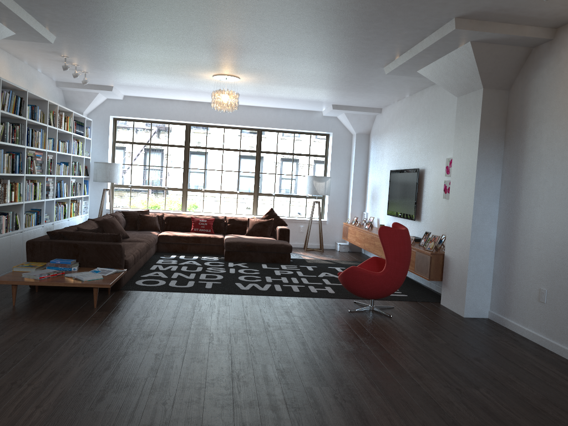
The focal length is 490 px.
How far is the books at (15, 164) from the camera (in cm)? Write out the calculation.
Edges: (14, 152), (14, 173)
Real span ≈ 28.3 cm
Apparent span = 173 - 152 = 21 px
Depth = focal length × real span / apparent span = 490 × 28.3 / 21 = 660.3 cm
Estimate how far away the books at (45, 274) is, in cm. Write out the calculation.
Edges: (23, 277), (61, 271)
Real span ≈ 40.1 cm
Apparent span = √((61 - 23)² + (277 - 271)²) = 38 px
Depth = focal length × real span / apparent span = 490 × 40.1 / 38 = 517.1 cm
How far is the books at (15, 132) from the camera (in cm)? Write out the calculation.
Edges: (16, 123), (16, 144)
Real span ≈ 27.4 cm
Apparent span = 144 - 123 = 21 px
Depth = focal length × real span / apparent span = 490 × 27.4 / 21 = 639.3 cm
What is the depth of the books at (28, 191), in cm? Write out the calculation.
Edges: (27, 180), (29, 200)
Real span ≈ 28.8 cm
Apparent span = √((29 - 27)² + (200 - 180)²) = 20 px
Depth = focal length × real span / apparent span = 490 × 28.8 / 20 = 705.6 cm
